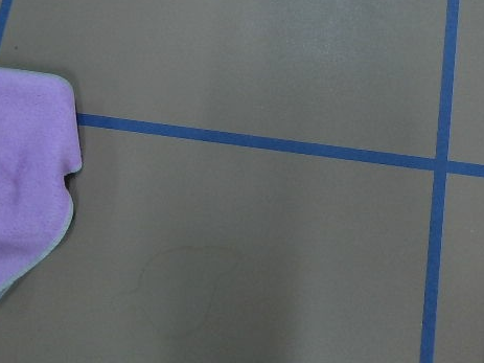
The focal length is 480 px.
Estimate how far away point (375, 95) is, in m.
0.408
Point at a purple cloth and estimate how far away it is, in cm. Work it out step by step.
Position in the image: (5, 122)
Edges: (8, 69), (8, 286)
Size in pixels = 286 - 69 = 217 px
Actual size ≈ 17.3 cm
Distance from the camera = focal length × actual size / size in pixels = 480 × 17.3 / 217 = 38.3 cm
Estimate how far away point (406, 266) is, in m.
0.380
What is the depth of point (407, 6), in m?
0.422
